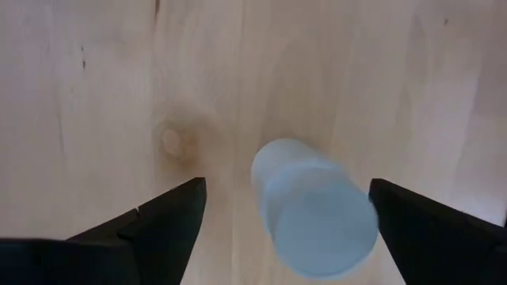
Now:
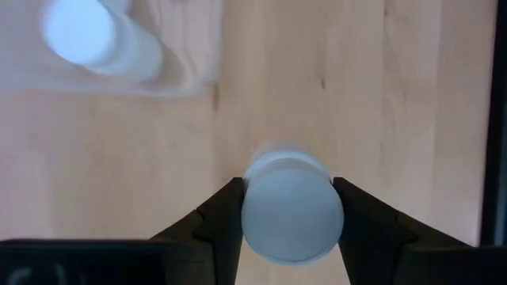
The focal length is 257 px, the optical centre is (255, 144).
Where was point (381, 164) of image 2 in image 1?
[398, 121]
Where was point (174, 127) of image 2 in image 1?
[87, 33]
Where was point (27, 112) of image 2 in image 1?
out of view
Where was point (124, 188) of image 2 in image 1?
[1, 127]
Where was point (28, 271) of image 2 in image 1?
on the gripper
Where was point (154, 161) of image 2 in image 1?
[52, 87]
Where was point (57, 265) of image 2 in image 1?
on the gripper
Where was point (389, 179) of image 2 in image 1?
[405, 144]
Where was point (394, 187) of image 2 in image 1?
[411, 155]
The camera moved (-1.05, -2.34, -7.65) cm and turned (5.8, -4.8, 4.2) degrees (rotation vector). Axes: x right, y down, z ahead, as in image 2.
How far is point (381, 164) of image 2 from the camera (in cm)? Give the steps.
Match in image 1: (398, 121)
Lens distortion: small
With the camera's turn undone = (398, 121) rotated by (-5.8, 4.8, -4.2) degrees = (425, 135)
Shift in x = 425 - 381 = 44 px
Pixels from centre = 425 - 255 = 170 px
Depth = (focal length · move right - pixels from centre · move ahead) / shift = (257 · (-1.05) - 170 · (-7.65)) / 44 = (-269.85 - (-1300.5)) / 44 = 1030.65 / 44 = 23.4 cm
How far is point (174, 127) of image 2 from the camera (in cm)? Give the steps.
Match in image 1: (87, 33)
Lens distortion: small
With the camera's turn undone = (87, 33) rotated by (-5.8, 4.8, -4.2) degrees = (115, 78)
Shift in x = 115 - 174 = -59 px
Pixels from centre = 115 - 255 = -140 px
Depth = (focal length · move right - pixels from centre · move ahead) / shift = (257 · (-1.05) - (-140) · (-7.65)) / (-59) = (-269.85 - 1071) / (-59) = -1340.85 / (-59) = 22.7 cm
